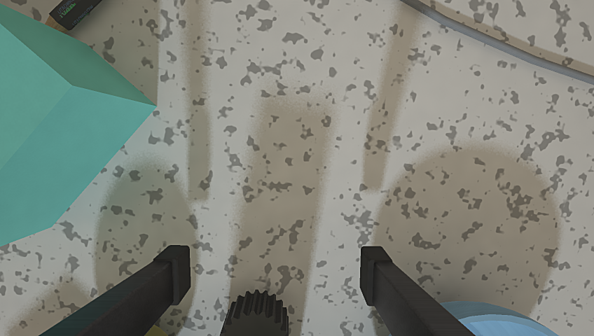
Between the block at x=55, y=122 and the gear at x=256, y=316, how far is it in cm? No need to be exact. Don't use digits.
Twelve centimetres.
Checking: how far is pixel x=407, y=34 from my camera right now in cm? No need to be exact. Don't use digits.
Sixteen centimetres.
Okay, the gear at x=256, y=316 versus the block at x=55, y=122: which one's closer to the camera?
The block.
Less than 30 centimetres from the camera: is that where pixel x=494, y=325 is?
Yes.
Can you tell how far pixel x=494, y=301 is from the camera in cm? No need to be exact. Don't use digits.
Eighteen centimetres.
